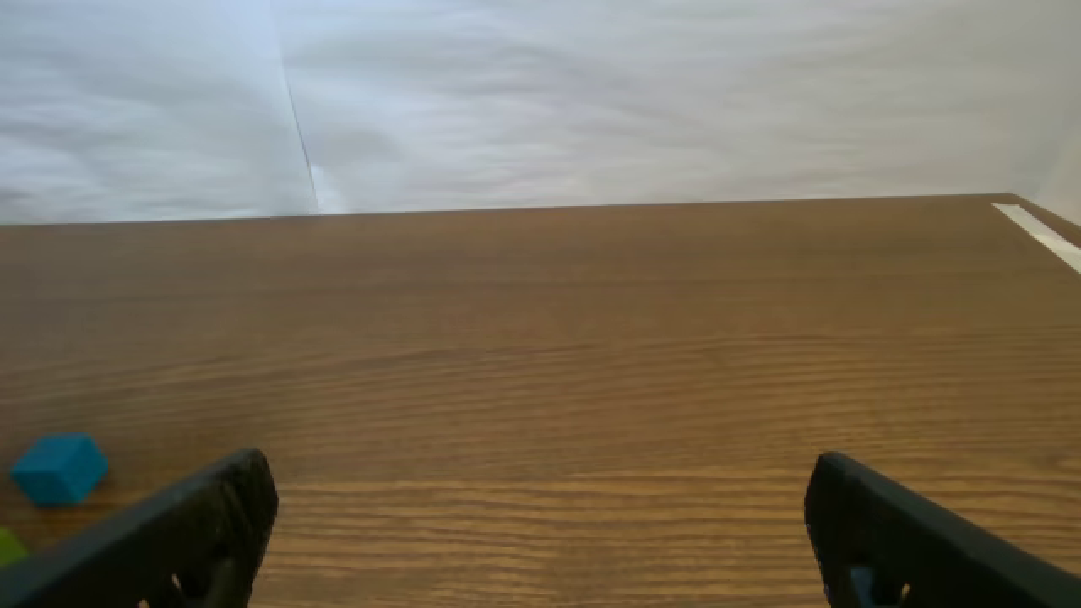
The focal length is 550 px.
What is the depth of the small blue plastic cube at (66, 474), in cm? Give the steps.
Real span ≈ 4.0 cm
Edge pixels: (35, 443), (86, 493)
Span in the image = √((86 − 35)² + (493 − 443)²) = 71 px
Depth = focal length × real span ÷ span in the image = 550 × 4.0 ÷ 71 = 31.0 cm
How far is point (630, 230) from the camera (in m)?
0.590
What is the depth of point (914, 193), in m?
0.651
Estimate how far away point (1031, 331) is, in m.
0.418
